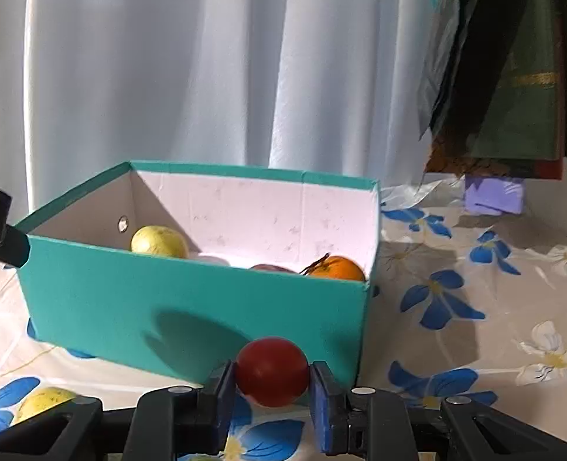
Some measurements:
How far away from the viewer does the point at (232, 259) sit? Somewhere near 49.5 cm.
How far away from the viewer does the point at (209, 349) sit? Somewhere near 29.6 cm.
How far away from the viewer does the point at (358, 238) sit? Somewhere near 45.9 cm.
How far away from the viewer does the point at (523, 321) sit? Somewhere near 39.1 cm.
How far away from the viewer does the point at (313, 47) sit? Somewhere near 55.8 cm.
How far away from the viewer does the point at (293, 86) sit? Somewhere near 58.3 cm.
